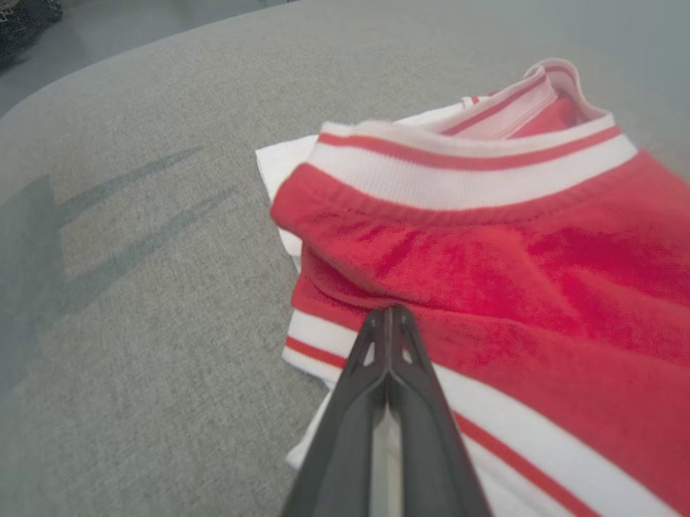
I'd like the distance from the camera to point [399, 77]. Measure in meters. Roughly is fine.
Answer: 0.25 meters
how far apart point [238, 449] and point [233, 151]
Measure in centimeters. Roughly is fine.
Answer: 16 centimeters
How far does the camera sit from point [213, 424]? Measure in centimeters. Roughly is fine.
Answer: 12 centimeters
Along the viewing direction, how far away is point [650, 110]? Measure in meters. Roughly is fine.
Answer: 0.21 meters
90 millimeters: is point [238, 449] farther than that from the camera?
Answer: yes
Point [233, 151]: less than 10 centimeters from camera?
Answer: no
